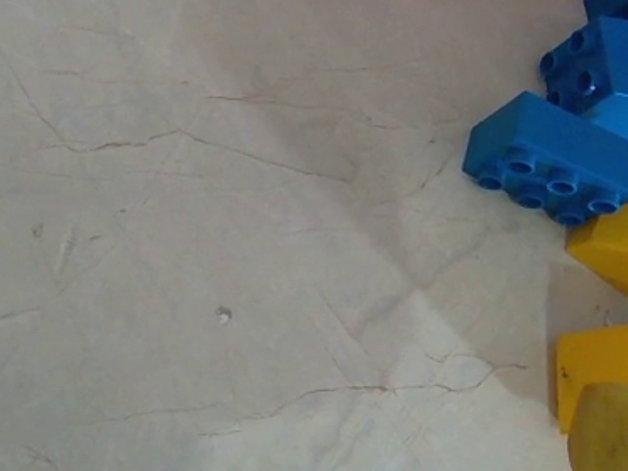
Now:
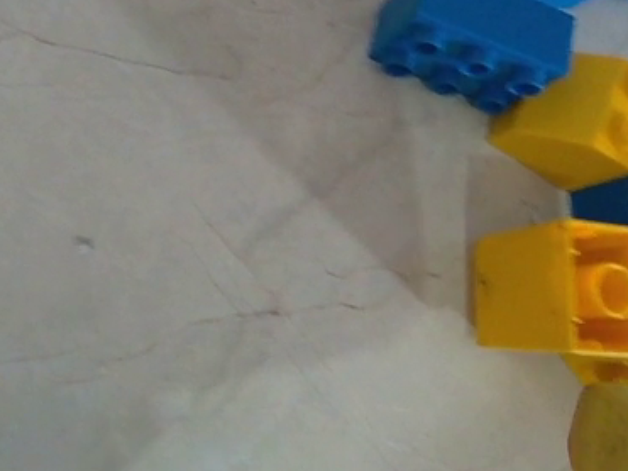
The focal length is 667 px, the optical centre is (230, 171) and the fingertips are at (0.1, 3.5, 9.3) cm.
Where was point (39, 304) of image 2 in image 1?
[186, 363]
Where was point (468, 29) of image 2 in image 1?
[556, 154]
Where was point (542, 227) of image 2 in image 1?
[622, 328]
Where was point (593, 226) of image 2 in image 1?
out of view
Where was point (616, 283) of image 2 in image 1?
out of view
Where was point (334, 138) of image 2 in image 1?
[434, 238]
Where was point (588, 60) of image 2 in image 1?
out of view
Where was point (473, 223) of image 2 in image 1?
[553, 323]
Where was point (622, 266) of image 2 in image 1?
out of view
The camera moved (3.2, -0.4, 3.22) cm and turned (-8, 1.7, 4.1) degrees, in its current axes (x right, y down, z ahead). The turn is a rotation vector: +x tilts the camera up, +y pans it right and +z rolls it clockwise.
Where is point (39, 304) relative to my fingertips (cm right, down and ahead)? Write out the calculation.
Same point in image 1: (186, 363)
Lens distortion: small
Without the rotation = (186, 363) rotated by (8, -1.7, -4.1) degrees = (178, 269)
Disparity in x = 178 - 39 = 139 px
Pixels from centre = 178 - 230 = -52 px
Depth = (focal length × move right - pixels from centre × move ahead) / disparity = (667 × 3.2 - (-52) × 3.22) / 139 = (2134.4 - (-167.44)) / 139 = 2301.84 / 139 = 16.6 cm
Right of the camera = (x - centre x) × depth / focal length = (39 - 230) × 16.6 / 667 = -4.8 cm
Down from the camera = (y - centre y) × depth / focal length = (304 - 171) × 16.6 / 667 = 3.3 cm
Offset = (right, down, depth) - fingertips = (-4.8, 3.3, 16.6) - (0.1, 3.5, 9.3) = (-4.9, -0.2, 7.3) cm
Is that point where the fingertips would close? no
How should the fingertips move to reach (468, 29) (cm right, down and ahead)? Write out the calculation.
Same point in image 1: (556, 154)
Lens distortion: small
Without the rotation = (556, 154) rotated by (8, -1.7, -4.1) degrees = (531, 38)
Disparity in x = 531 - 468 = 63 px
Pixels from centre = 531 - 230 = 301 px
Depth = (focal length × move right - pixels from centre × move ahead) / disparity = (667 × 3.2 - 301 × 3.22) / 63 = (2134.4 - 969.22) / 63 = 1165.18 / 63 = 18.5 cm
Right of the camera = (x - centre x) × depth / focal length = (468 - 230) × 18.5 / 667 = 6.6 cm
Down from the camera = (y - centre y) × depth / focal length = (29 - 171) × 18.5 / 667 = -3.9 cm
Offset = (right, down, depth) - fingertips = (6.6, -3.9, 18.5) - (0.1, 3.5, 9.3) = (6.5, -7.4, 9.2) cm
Is that point where the fingertips would close? no
